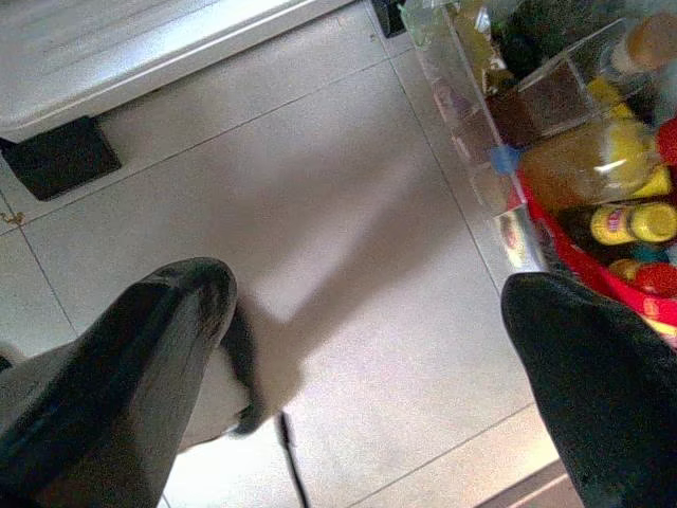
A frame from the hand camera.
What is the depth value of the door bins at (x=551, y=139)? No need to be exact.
47 cm
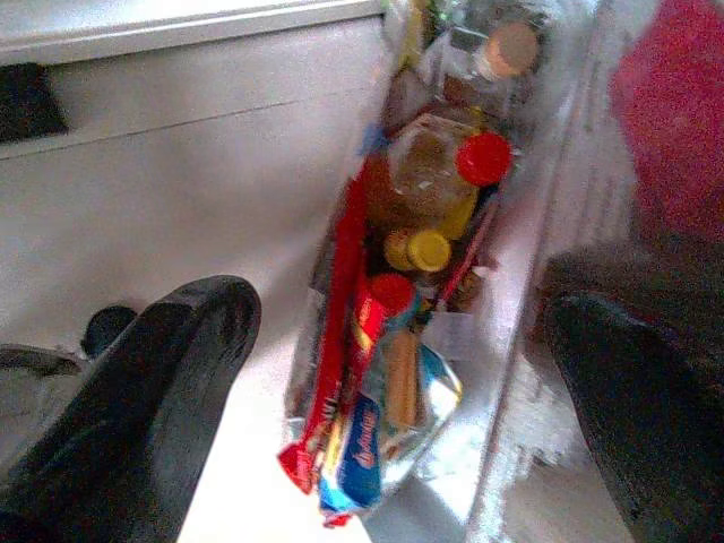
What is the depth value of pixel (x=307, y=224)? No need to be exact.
67 cm
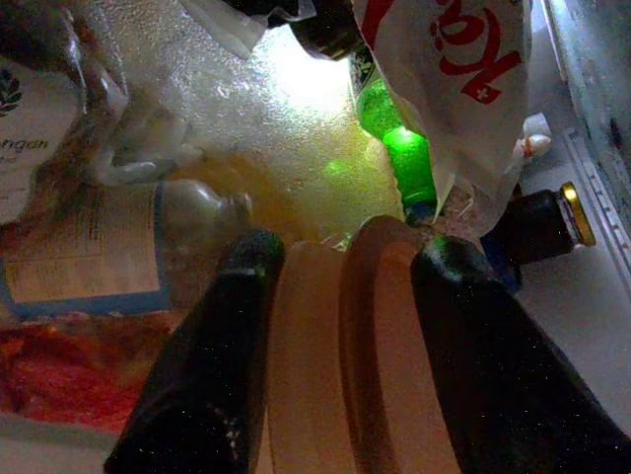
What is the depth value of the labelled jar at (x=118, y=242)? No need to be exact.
22 cm
